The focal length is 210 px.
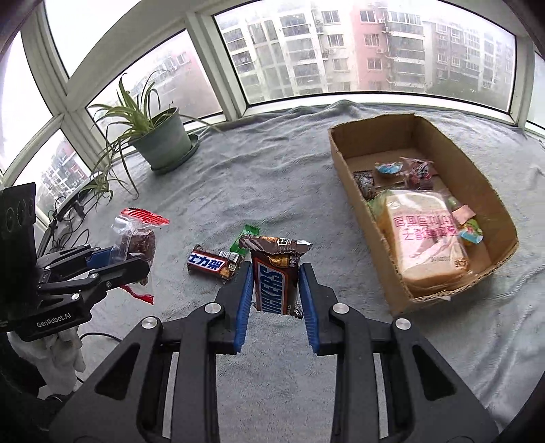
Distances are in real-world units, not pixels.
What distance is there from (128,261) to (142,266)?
0.044ft

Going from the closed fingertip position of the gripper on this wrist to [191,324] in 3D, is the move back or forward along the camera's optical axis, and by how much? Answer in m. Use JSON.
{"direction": "back", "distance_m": 0.064}

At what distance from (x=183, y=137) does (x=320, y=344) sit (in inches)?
20.16

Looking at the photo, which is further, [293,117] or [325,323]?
[293,117]

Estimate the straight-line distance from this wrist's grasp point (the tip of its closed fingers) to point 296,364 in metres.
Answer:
0.113

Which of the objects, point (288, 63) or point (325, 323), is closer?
point (325, 323)

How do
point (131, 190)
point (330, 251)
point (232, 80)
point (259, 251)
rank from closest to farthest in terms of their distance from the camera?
point (259, 251) < point (330, 251) < point (232, 80) < point (131, 190)

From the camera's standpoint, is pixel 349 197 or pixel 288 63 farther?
pixel 288 63

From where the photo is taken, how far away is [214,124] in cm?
53.7

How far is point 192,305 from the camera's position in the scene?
0.761 ft

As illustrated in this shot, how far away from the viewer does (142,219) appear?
6.58 inches

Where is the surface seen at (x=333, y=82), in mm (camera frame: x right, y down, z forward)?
(148, -324, 422)

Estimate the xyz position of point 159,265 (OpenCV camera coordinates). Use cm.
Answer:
(-17.7, 7.8, 28.7)

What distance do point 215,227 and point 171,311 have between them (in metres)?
0.138

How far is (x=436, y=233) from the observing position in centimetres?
15.3

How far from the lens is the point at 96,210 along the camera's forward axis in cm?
49.4

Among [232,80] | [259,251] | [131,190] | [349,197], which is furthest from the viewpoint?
[131,190]

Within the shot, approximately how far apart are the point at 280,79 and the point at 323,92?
0.111 metres

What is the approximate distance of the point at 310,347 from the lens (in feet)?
0.562

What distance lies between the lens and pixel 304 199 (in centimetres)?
29.1

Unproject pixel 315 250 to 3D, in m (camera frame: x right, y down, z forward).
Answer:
(0.048, 0.040, 0.238)

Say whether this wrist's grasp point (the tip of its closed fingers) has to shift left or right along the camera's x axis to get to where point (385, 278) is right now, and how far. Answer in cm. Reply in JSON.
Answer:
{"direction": "right", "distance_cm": 10.3}

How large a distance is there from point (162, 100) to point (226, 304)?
68.2 cm

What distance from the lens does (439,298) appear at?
0.110m

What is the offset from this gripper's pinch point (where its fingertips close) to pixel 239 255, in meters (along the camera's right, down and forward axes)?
(-0.043, 0.013, 0.127)

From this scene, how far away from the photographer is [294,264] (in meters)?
0.110

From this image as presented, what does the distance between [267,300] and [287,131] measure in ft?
1.240
